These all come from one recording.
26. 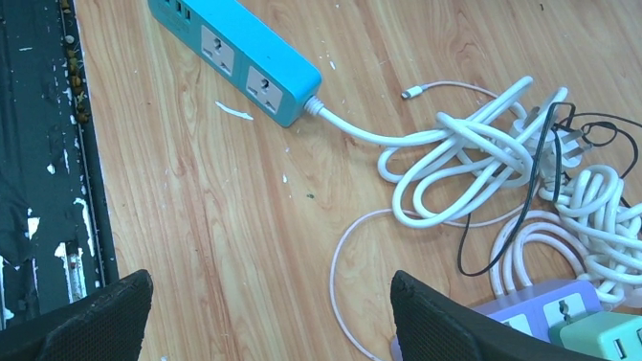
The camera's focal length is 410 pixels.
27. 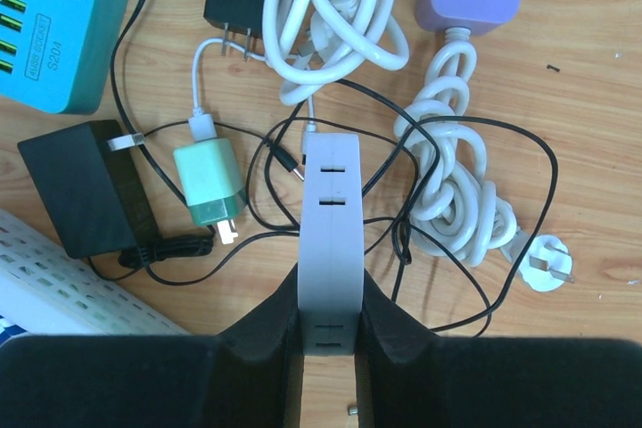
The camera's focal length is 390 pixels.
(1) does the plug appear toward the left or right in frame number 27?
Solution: left
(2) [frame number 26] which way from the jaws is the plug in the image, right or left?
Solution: right
